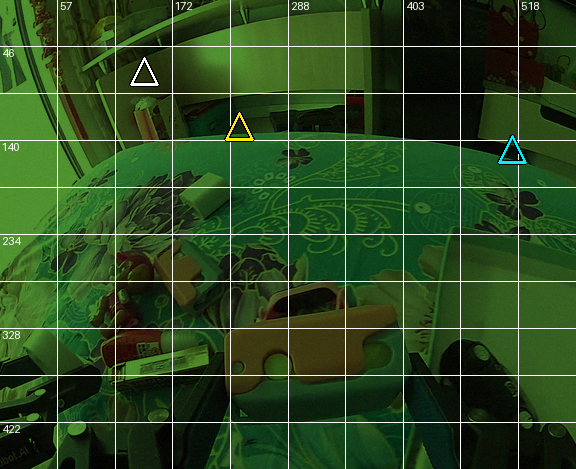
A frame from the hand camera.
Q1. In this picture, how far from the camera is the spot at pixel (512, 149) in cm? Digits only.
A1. 108.3

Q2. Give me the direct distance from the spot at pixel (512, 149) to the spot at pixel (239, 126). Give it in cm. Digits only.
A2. 148.7

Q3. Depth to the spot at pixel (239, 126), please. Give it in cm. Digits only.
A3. 166.8

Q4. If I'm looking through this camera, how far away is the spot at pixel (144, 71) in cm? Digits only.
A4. 132.1

